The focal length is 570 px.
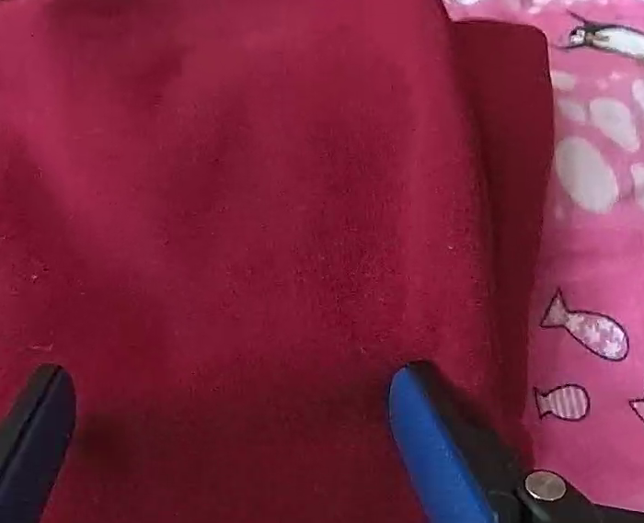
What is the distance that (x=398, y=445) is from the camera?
10.8cm

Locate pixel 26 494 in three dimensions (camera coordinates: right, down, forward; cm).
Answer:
(-4.5, 3.8, 7.6)

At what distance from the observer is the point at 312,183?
131 millimetres

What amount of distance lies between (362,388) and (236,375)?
0.084ft

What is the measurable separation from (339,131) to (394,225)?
0.094 ft

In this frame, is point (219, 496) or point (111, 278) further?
point (111, 278)

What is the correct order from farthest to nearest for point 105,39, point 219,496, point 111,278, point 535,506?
point 105,39 → point 111,278 → point 219,496 → point 535,506

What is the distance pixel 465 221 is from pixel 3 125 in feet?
0.454

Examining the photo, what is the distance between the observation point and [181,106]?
145 millimetres

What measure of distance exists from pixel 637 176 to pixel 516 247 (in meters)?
0.056

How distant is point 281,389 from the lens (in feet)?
0.372

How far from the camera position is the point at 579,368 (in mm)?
127

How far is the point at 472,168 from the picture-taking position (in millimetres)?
121

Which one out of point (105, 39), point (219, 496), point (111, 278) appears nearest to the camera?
point (219, 496)

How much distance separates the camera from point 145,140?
0.463ft

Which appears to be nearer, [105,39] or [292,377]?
[292,377]

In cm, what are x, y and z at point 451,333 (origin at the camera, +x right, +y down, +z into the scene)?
(2.6, 1.4, 11.1)

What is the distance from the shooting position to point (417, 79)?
13.2cm

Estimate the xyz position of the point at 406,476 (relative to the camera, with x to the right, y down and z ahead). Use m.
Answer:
(0.018, 0.042, 0.107)

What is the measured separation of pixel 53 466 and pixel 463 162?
0.338 feet

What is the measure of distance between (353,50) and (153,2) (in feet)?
0.230

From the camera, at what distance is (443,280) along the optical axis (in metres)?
0.115

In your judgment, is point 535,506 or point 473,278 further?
point 473,278
